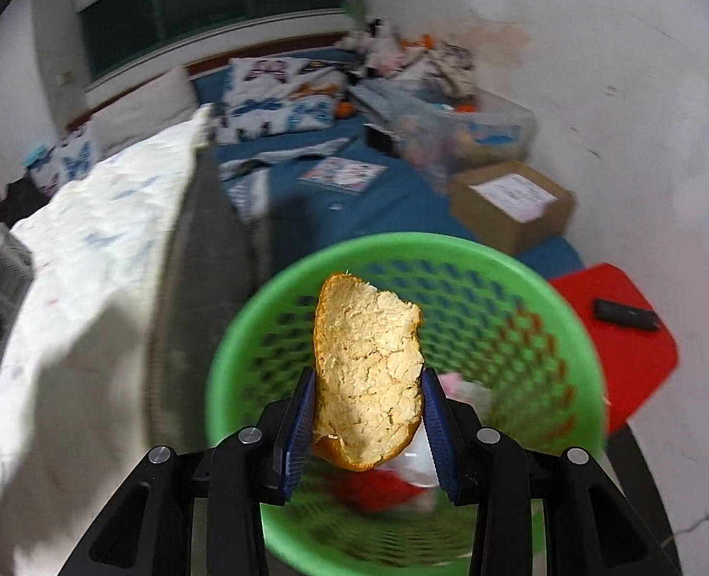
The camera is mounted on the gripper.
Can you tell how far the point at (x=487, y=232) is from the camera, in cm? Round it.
roughly 64 centimeters
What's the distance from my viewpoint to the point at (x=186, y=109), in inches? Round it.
roughly 46 inches
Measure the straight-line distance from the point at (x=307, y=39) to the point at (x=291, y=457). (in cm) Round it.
roughly 201 centimeters
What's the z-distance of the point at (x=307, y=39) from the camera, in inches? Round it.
roughly 54 inches
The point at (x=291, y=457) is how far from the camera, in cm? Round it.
roughly 7 centimeters
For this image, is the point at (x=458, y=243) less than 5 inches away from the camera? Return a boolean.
false
